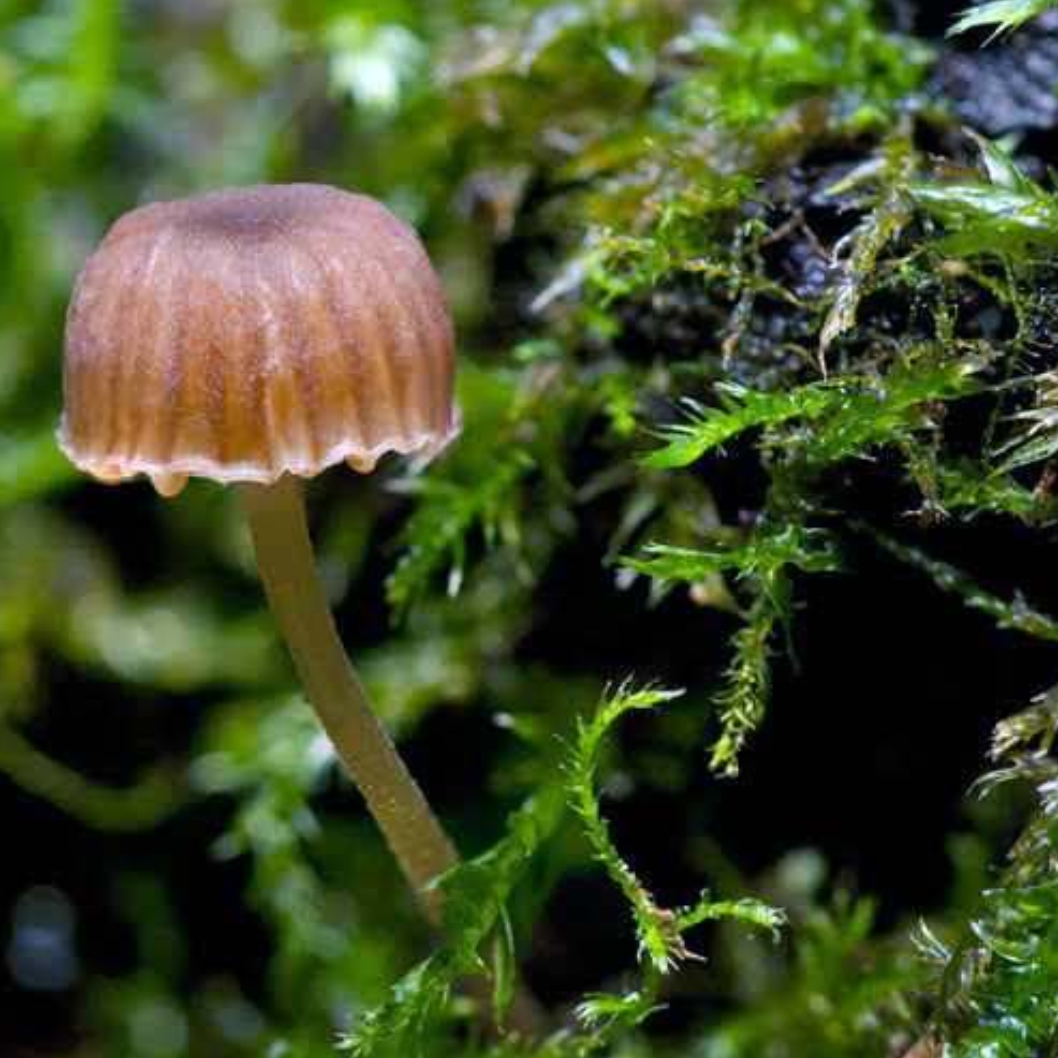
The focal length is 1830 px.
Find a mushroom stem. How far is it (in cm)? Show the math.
Position in the image: (355, 717)
Opposite edges: (243, 481), (513, 1031)
Size in the image = √((513 − 243)² + (1031 − 481)²) = 613 px
Physical size ≈ 1.3 cm
Depth = focal length × physical size / size in the image = 1830 × 1.3 / 613 = 3.9 cm
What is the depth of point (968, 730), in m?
0.041
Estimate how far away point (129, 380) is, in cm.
3.5
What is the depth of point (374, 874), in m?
0.050
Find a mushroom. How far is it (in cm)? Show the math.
Position in the image: (271, 404)
Opposite edges: (207, 198), (432, 919)
Size in the image = √((432 − 207)² + (919 − 198)²) = 755 px
Physical size ≈ 1.4 cm
Depth = focal length × physical size / size in the image = 1830 × 1.4 / 755 = 3.4 cm
